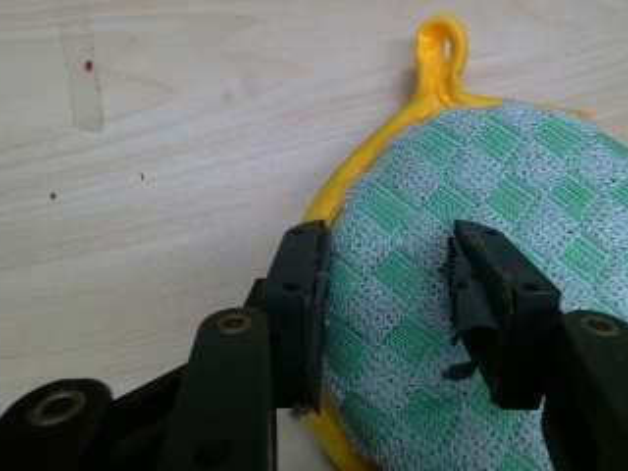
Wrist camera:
[request] What's the camera depth reading for pixel [316, 436]? Tell me briefly.
[reply] 11.8 cm from the camera.
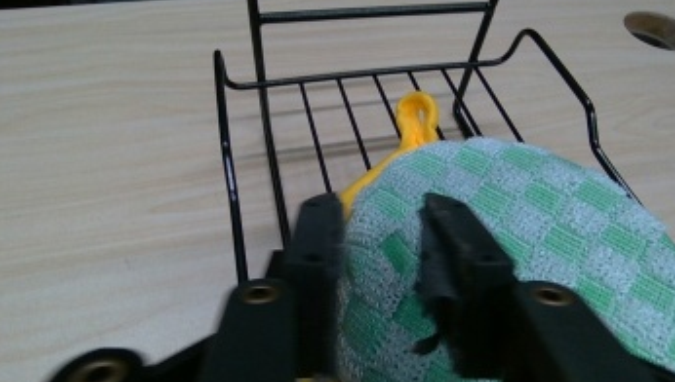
[request] What's the camera depth reading for pixel [172, 6]? Tell me briefly.
[reply] 28.9 cm from the camera.
